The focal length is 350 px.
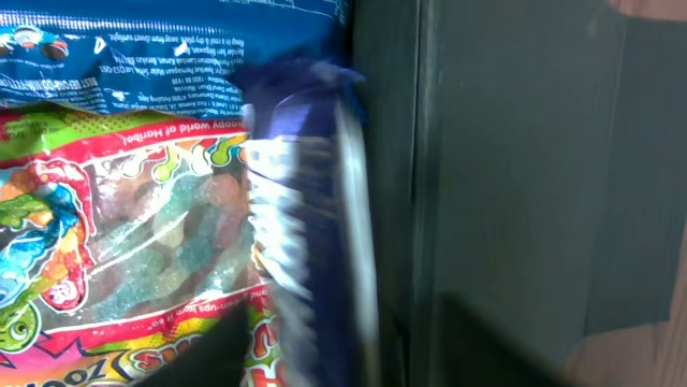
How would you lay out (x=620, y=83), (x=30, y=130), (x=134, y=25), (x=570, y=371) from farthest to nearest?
(x=570, y=371), (x=620, y=83), (x=30, y=130), (x=134, y=25)

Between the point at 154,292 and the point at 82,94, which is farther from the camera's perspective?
the point at 154,292

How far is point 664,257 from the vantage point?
0.240m

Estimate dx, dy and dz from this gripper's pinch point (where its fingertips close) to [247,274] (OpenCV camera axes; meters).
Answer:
(-0.038, 0.000, 0.050)

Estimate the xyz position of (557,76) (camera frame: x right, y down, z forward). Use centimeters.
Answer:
(12.0, -6.3, 19.0)

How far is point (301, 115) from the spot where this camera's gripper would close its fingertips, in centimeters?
6.8

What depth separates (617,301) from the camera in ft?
0.773

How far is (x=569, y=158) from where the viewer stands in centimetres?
20.1

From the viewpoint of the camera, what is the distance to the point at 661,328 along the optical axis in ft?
0.833

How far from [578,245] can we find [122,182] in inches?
9.77

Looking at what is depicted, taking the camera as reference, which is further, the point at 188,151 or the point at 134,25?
the point at 188,151

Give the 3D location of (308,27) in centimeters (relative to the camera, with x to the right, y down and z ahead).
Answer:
(-1.1, -5.4, 11.5)

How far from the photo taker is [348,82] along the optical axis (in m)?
0.122

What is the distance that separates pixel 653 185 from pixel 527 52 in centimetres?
13.5

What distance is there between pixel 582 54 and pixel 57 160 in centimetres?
25.7

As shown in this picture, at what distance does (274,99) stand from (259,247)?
2.40 inches

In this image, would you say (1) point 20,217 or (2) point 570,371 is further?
(2) point 570,371

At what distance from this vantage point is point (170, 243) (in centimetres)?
13.4

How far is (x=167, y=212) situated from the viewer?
13.2 cm

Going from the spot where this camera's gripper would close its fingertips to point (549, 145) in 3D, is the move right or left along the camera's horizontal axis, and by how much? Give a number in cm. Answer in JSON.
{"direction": "right", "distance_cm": 11.7}

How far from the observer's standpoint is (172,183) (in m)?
0.131

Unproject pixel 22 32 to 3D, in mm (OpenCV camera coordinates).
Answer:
(-86, -43, 94)

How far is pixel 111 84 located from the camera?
106 millimetres

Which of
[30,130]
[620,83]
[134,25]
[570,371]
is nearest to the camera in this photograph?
[134,25]

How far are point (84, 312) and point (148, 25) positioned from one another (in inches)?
4.20

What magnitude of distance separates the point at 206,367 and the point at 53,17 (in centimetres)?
10.0

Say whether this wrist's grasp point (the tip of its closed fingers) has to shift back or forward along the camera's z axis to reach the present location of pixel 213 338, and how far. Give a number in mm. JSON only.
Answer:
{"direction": "back", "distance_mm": 19}
